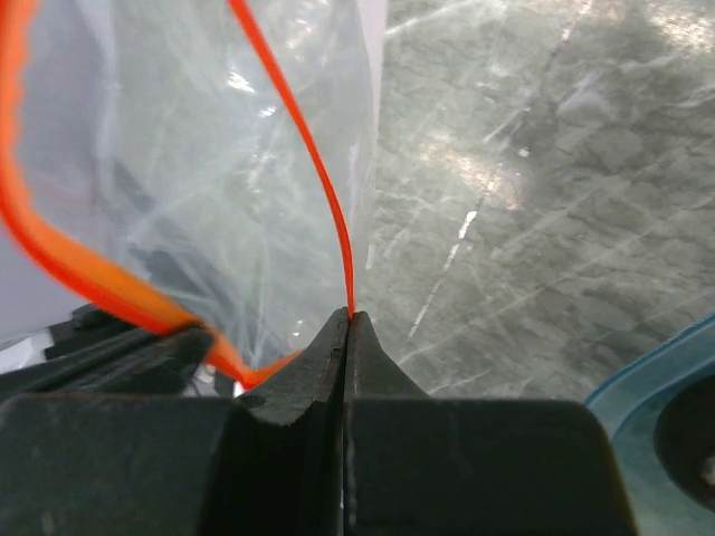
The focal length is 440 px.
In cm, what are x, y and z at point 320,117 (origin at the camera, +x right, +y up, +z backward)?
(-3.2, 10.2, -30.3)

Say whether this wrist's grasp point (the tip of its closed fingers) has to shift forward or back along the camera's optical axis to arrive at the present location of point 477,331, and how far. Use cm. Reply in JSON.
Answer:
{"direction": "forward", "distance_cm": 11.9}

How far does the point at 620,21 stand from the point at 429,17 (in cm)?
9.7

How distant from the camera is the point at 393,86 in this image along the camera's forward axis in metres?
0.264

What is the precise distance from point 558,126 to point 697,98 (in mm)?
54

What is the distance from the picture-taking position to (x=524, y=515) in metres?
0.029

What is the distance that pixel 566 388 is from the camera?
0.239 meters

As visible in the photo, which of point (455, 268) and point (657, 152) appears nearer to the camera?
point (657, 152)

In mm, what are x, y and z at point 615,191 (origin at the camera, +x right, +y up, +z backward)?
(114, 34, -200)

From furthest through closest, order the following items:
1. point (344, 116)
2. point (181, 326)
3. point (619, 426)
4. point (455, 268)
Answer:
point (344, 116)
point (455, 268)
point (619, 426)
point (181, 326)

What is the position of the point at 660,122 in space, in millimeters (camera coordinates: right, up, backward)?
(124, 60, -182)

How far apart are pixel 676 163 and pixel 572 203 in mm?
45

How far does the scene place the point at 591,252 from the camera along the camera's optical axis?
0.213 m

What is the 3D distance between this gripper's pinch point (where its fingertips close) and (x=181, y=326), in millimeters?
62

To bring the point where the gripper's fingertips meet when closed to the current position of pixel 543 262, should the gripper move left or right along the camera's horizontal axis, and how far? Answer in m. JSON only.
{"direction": "right", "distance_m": 0.099}

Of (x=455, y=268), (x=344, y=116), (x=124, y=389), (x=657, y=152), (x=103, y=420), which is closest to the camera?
(x=103, y=420)

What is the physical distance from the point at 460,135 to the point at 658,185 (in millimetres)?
100

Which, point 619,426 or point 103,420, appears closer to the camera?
point 103,420

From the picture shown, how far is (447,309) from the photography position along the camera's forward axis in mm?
279

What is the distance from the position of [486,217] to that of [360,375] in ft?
0.585

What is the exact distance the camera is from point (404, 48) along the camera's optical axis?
25.3cm

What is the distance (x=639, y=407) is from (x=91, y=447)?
24.7 centimetres

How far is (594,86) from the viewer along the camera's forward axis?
0.639 ft

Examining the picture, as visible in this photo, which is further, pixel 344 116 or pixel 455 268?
pixel 344 116

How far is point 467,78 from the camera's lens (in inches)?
9.15

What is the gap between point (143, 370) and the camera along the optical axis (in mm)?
141

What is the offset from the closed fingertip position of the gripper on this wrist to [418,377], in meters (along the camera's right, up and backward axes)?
(0.042, -0.061, -0.162)
